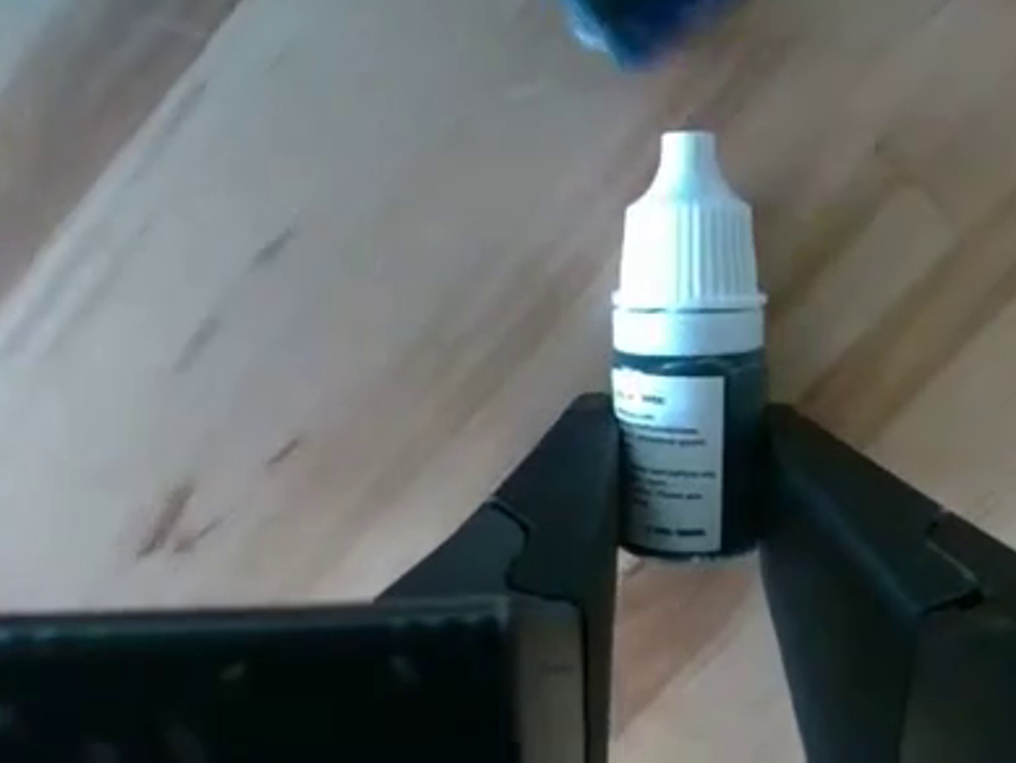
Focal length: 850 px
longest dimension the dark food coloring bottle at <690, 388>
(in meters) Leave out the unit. 0.048
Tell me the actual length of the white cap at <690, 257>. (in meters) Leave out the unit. 0.021
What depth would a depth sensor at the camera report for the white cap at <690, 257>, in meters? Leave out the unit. 0.094
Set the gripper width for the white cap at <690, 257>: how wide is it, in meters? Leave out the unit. 0.014
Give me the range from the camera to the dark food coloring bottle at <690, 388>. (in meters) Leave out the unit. 0.093
